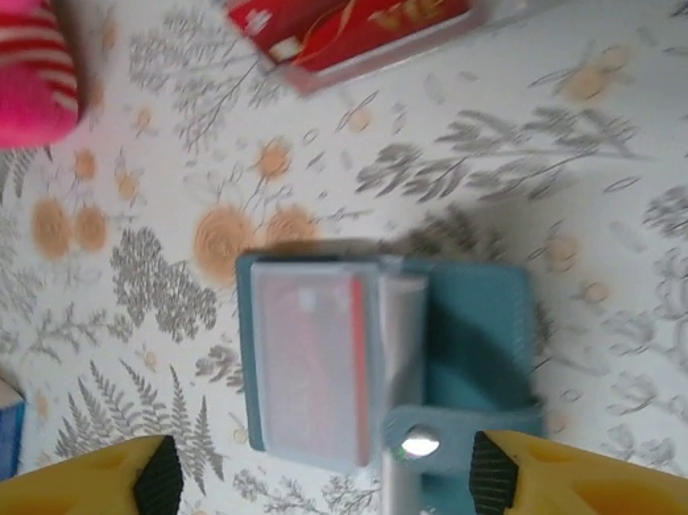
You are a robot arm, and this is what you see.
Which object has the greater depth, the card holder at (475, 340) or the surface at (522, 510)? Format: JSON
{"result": "card holder at (475, 340)"}
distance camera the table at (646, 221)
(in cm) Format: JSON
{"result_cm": 18.5}
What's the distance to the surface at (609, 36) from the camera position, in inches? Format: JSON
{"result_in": 7.2}
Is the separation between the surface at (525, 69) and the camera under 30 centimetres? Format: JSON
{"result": true}
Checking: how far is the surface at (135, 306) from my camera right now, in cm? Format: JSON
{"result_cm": 30.4}
